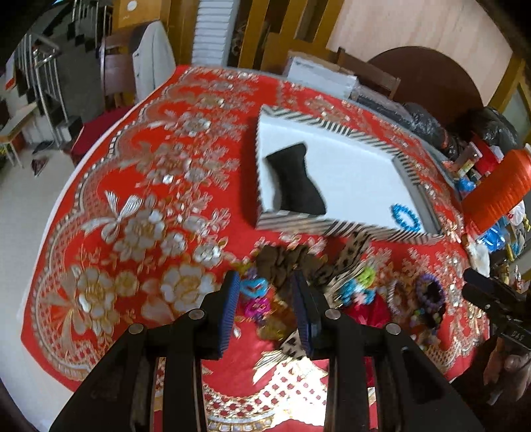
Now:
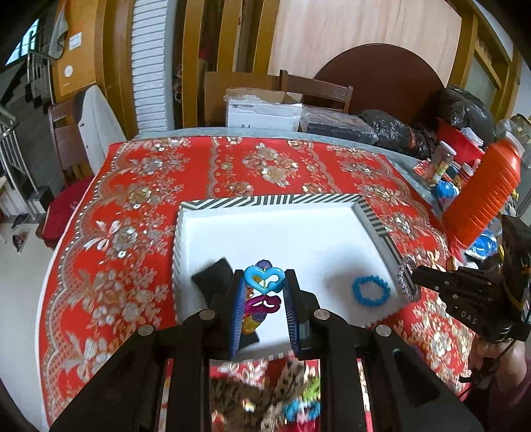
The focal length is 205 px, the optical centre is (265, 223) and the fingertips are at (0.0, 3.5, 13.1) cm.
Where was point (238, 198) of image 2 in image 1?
[309, 116]
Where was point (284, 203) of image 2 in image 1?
[343, 135]
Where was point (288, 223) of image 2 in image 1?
[341, 155]
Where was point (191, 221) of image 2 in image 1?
[264, 126]
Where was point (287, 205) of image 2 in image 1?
[344, 137]
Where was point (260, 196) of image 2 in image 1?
[326, 122]
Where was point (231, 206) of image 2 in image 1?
[301, 122]
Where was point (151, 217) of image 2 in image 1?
[224, 115]
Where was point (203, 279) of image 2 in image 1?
[280, 157]
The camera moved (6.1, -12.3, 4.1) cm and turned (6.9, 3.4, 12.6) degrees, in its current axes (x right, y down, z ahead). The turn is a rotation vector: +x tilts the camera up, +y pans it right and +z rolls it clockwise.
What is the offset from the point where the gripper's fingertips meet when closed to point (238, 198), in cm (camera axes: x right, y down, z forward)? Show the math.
Same point in image 1: (309, 116)
Lens distortion: too large to triangulate
Estimated depth ≈ 31.0 cm
Right of the camera = (x − centre x) × depth / focal length = (238 − 265) × 31.0 / 205 = -4.1 cm
Down from the camera = (y − centre y) × depth / focal length = (198 − 223) × 31.0 / 205 = -3.8 cm
From the fingertips = (right, down, depth) − fingertips = (-4.1, -3.8, 31.0) − (0.0, 3.5, 13.1) = (-4.1, -7.3, 17.9) cm
Would closing now pinch that exact spot? no
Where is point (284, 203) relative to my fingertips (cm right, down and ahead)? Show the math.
Same point in image 1: (343, 135)
Lens distortion: too large to triangulate
Estimated depth ≈ 34.1 cm
Right of the camera = (x − centre x) × depth / focal length = (284 − 265) × 34.1 / 205 = 3.2 cm
Down from the camera = (y − centre y) × depth / focal length = (203 − 223) × 34.1 / 205 = -3.3 cm
From the fingertips = (right, down, depth) − fingertips = (3.2, -3.3, 34.1) − (0.0, 3.5, 13.1) = (3.2, -6.8, 21.0) cm
Would closing now pinch that exact spot? no
